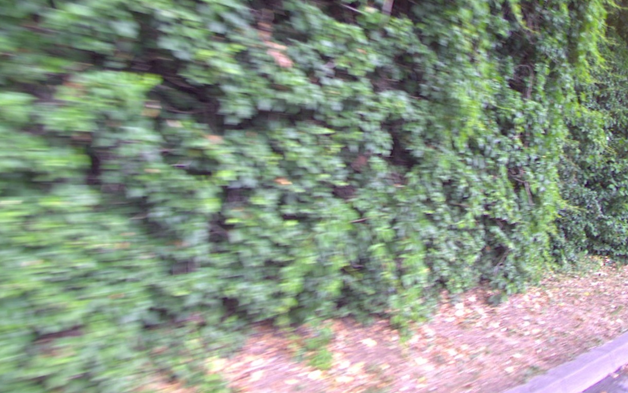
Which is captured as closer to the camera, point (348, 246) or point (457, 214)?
point (348, 246)

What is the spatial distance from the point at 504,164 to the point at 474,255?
0.96m

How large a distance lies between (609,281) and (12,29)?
26.0 ft

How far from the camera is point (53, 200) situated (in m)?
2.29

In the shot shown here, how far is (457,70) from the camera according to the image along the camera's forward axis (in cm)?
402

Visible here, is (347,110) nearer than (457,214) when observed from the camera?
Yes

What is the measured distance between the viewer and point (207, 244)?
3.09 meters

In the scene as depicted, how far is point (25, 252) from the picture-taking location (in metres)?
2.26

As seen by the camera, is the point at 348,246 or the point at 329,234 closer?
the point at 329,234

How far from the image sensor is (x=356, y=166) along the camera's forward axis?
396 cm

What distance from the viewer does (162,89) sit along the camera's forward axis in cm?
311

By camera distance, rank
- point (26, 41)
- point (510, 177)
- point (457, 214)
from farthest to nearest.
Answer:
point (510, 177) → point (457, 214) → point (26, 41)

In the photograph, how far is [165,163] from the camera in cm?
292

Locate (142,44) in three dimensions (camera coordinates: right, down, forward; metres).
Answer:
(-0.88, -0.75, 2.58)

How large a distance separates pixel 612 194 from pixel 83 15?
908 cm

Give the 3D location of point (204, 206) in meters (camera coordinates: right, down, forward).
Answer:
(-0.58, 0.05, 2.69)

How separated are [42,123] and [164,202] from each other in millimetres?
725

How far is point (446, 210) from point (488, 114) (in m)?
1.23

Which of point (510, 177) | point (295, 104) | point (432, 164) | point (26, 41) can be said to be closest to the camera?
point (26, 41)

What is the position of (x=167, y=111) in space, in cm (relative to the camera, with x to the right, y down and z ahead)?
(-93, -52, 323)

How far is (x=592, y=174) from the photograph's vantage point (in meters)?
8.76

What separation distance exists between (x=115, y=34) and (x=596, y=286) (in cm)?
696

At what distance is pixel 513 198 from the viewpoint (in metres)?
5.50
